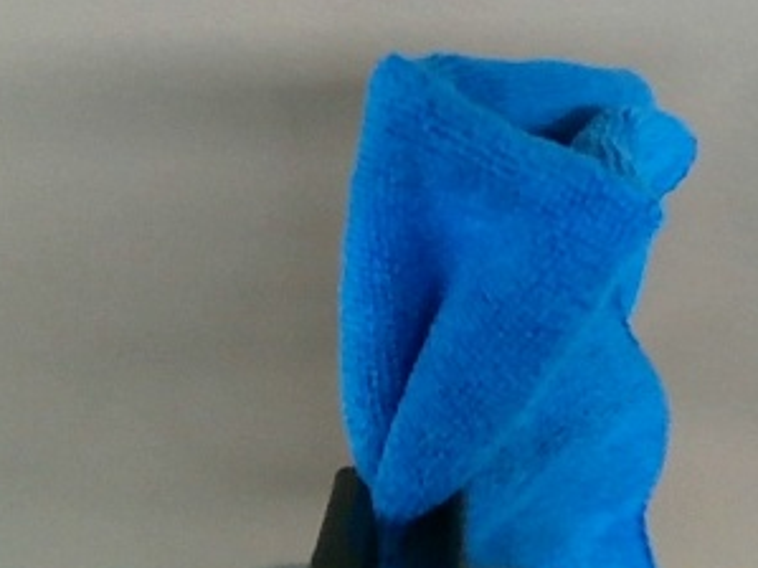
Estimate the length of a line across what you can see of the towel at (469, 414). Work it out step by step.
True size ~ 4.9 cm
Opposite edges: (343, 404), (664, 430)
Size in the image = sqrt((664 - 343)**2 + (430 - 404)**2) = 322 px
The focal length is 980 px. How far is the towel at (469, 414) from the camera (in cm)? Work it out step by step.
Depth = focal length * true size / size in the image = 980 * 4.9 / 322 = 14.9 cm
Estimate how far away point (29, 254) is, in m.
0.374
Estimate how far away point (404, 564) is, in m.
0.135
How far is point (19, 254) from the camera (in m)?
0.375
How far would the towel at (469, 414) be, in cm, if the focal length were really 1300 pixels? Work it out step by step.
Depth = focal length * true size / size in the image = 1300 * 4.9 / 322 = 19.8 cm
